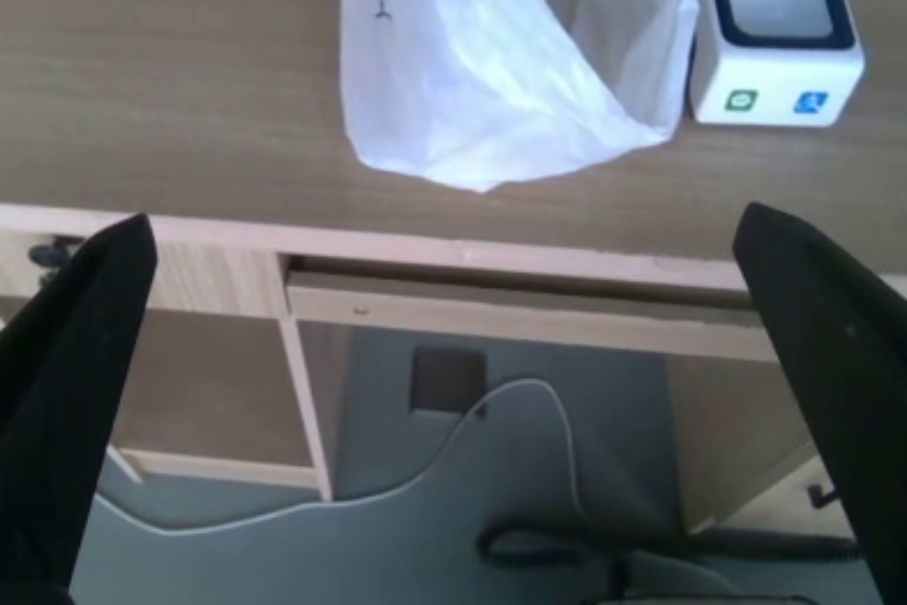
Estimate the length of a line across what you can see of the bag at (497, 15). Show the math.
Physical span: about 20.7 cm
Edges: (342, 15), (695, 15)
Span in pixels = 695 - 342 = 353 px
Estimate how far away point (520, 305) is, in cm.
53.3
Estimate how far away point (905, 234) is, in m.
0.460
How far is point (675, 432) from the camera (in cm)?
108.8
